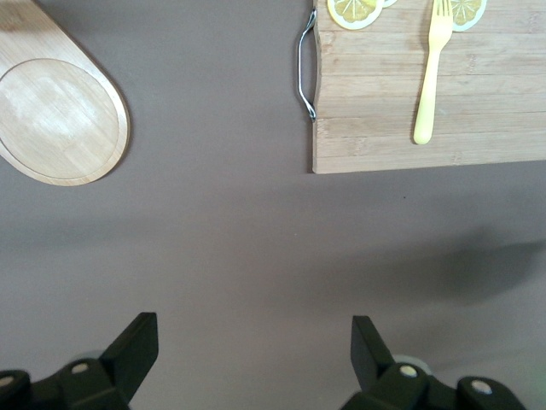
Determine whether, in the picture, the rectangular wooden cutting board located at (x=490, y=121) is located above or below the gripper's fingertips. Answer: The rectangular wooden cutting board located at (x=490, y=121) appears above the gripper's fingertips in the picture.
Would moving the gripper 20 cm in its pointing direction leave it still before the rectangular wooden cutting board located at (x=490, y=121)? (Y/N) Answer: Y
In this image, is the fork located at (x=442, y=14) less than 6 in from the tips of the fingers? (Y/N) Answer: N
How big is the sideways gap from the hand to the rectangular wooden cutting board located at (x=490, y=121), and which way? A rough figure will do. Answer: About 28 cm to the right, I think.
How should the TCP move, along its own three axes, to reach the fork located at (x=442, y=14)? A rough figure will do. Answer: Move the gripper 19 cm to the right, 25 cm up and 21 cm forward.
